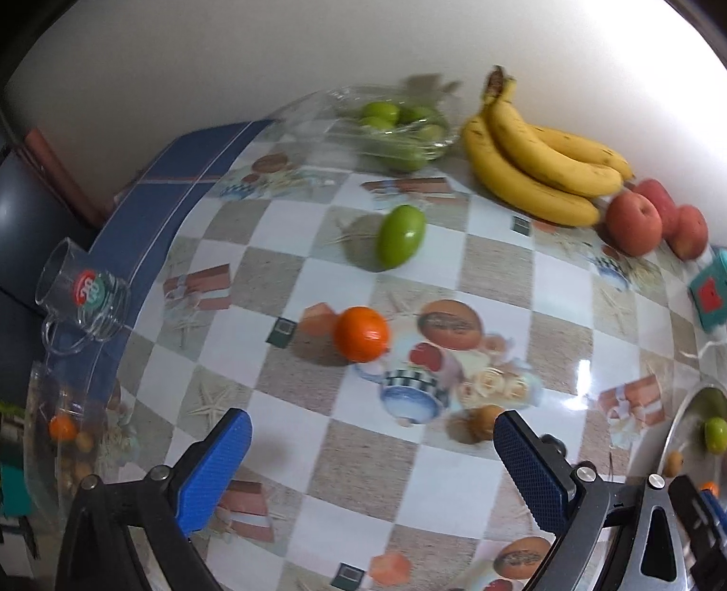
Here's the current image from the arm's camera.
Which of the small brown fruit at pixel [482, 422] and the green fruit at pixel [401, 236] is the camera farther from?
The green fruit.
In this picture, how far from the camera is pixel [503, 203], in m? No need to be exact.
About 0.27 m.
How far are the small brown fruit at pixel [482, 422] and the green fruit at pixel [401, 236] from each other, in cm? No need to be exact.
About 15 cm.
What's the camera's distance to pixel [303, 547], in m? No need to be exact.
About 0.15 m.
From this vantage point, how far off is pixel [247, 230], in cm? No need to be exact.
About 28 cm.
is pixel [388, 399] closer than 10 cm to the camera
No.
